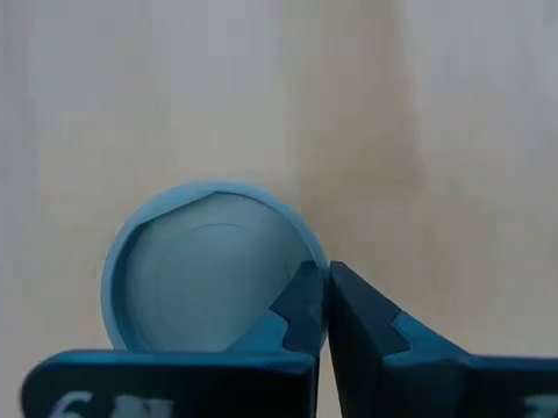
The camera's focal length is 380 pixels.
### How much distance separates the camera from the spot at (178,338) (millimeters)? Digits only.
116

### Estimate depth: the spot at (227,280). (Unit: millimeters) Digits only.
116

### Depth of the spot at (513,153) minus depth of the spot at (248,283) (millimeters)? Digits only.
27

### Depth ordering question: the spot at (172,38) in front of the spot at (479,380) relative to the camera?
No.

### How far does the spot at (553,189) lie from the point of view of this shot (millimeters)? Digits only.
142

